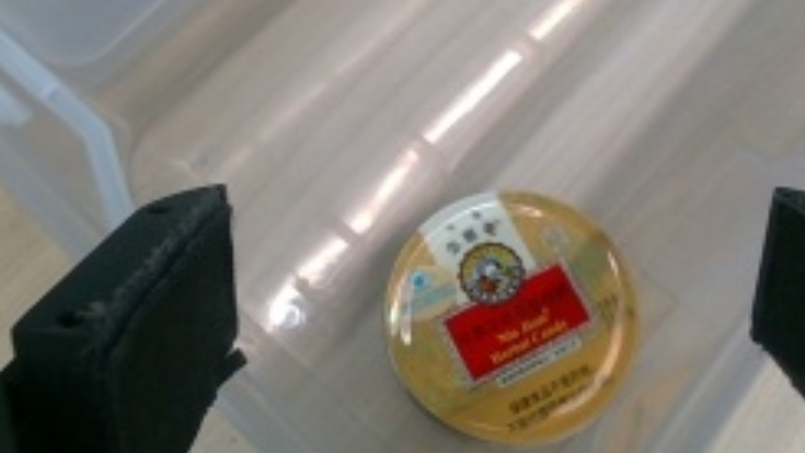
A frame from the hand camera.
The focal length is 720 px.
Operator: What's the actual width across the round golden tin? Round it.
Robot: 7 centimetres
Operator: What is the distance between the round golden tin @ (514, 316) and the box @ (790, 1), measured point to point? Round it.
Robot: 16 centimetres
Operator: The box vs the round golden tin, which is nearer the lens?
Robot: the round golden tin
